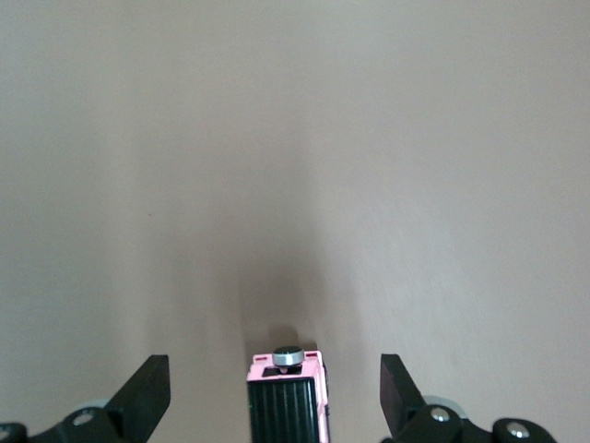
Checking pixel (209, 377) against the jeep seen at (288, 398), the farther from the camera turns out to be pixel (209, 377).
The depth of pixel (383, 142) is 26.7 cm.
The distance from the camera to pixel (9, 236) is 28.7 cm.
